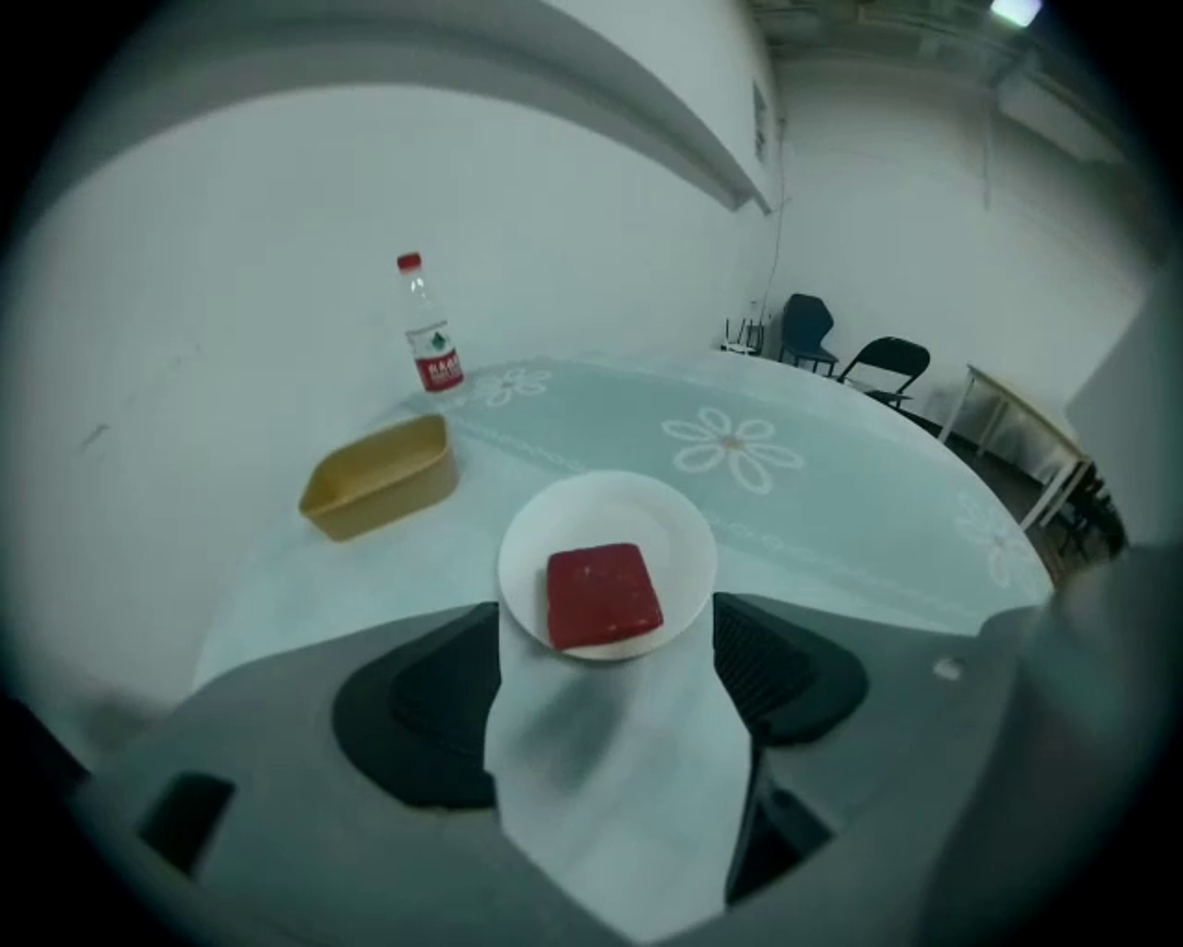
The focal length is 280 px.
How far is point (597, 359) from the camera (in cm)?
53.3
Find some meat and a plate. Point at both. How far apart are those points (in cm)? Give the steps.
Meat: at (603, 598), depth ≈ 15.0 cm
Plate: at (614, 496), depth ≈ 23.6 cm
Offset in the image plane ≈ 5.2 cm
Depth offset = 23.6 − 15.0 = 8.6 cm
Total distance = √(offset in the image plane² + depth offset²) = √(5.2² + 8.6²) = 10.0 cm
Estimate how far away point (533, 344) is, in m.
0.63
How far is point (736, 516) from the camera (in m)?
0.22
